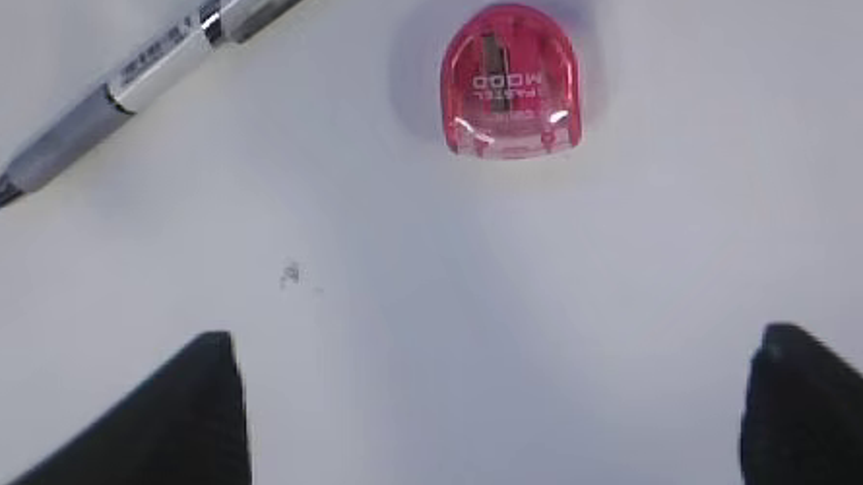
> What's the left-right separation from the fingertips to the pink pencil sharpener in centimeters?
right by 0.8 cm
> remaining fingertip advance to the pink pencil sharpener in centimeters?
about 12.9 cm
